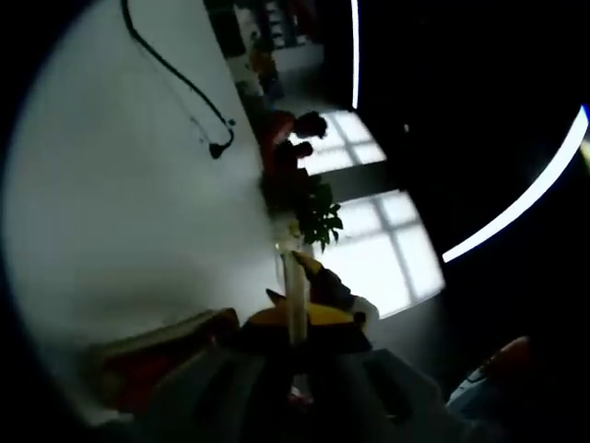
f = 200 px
Looking at the surface at <258, 63> and the surface at <206, 255>, the one further back is the surface at <258, 63>.
In this image, the depth of the surface at <370, 148> is roughly 3.36m.
The range from the camera to the surface at <439, 300> is 2.17m.
The Euclidean distance from the surface at <370, 148> to the surface at <206, 255> measures 3.71m.
The surface at <183, 239> lies at roughly 0.23m from the camera.
The camera is separated from the surface at <227, 149> by 0.50m.
Measured from the camera, the surface at <324, 150> is 3.42m away.
